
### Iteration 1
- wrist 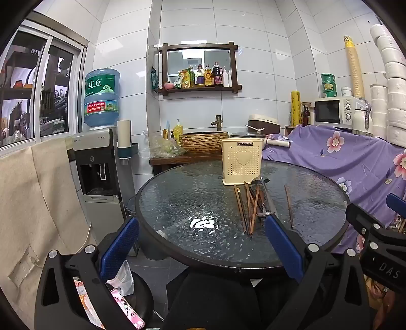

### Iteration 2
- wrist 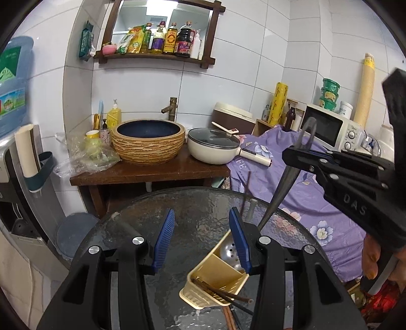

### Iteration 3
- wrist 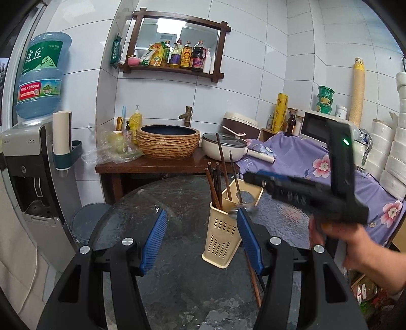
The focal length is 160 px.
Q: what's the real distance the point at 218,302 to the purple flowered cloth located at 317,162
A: about 39.9 in
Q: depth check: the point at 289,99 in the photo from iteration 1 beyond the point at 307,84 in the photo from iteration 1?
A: yes
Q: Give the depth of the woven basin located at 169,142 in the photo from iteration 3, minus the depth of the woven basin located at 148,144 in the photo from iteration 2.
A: 5.6 in
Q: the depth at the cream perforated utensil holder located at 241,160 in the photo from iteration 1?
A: about 20.3 in
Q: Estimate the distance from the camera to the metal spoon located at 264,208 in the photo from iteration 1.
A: about 14.2 in
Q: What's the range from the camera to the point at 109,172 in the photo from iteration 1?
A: about 32.9 in
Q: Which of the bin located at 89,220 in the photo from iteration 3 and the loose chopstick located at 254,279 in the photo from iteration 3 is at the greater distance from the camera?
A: the bin
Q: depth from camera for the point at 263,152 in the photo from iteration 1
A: about 43.3 in
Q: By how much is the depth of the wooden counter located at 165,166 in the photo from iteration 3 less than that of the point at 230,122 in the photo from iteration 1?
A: 26.9 in
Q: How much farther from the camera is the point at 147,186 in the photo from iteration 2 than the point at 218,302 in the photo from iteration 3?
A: 29.4 in
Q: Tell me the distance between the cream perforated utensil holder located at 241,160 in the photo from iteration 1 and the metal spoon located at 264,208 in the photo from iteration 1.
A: about 8.0 in
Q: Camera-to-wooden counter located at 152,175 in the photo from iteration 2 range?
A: about 25.9 in
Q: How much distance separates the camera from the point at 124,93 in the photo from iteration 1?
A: about 37.2 in
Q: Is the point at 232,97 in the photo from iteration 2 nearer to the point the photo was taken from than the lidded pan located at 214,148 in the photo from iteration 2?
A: no
